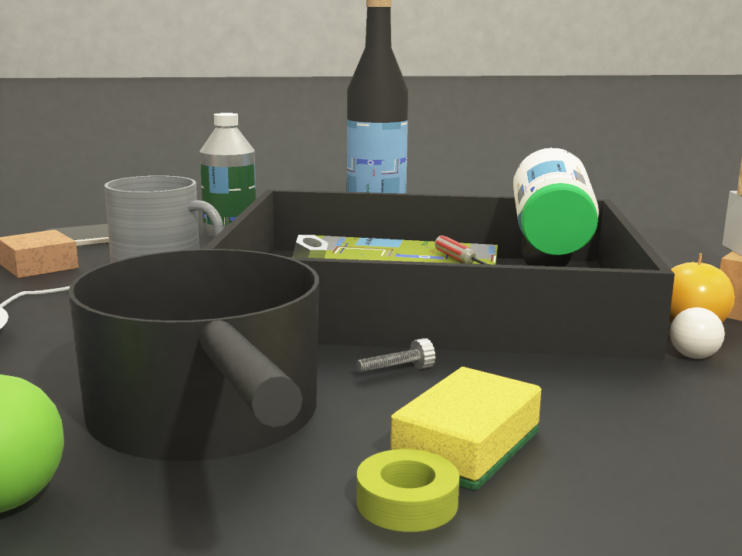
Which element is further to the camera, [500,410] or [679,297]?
[679,297]

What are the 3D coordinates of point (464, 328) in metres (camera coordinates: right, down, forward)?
(0.080, 0.043, 0.724)

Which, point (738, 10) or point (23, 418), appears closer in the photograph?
point (23, 418)

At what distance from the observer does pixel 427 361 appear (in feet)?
2.230

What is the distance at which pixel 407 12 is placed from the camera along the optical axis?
13.336ft

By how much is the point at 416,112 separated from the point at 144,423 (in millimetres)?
2132

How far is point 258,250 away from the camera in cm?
93.9

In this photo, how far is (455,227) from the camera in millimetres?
996

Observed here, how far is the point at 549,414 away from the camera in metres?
0.614

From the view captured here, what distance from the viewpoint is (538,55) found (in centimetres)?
427.4

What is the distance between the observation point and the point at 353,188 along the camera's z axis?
1069mm

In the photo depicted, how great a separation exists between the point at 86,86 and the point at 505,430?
3.165 meters

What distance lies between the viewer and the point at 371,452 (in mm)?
557

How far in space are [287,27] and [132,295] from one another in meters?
3.514

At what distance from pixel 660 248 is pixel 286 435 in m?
0.661

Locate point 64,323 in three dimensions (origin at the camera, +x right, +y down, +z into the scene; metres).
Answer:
(-0.282, 0.042, 0.784)

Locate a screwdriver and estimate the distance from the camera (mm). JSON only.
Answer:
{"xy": [456, 250], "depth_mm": 887}

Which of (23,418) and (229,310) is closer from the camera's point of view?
(23,418)
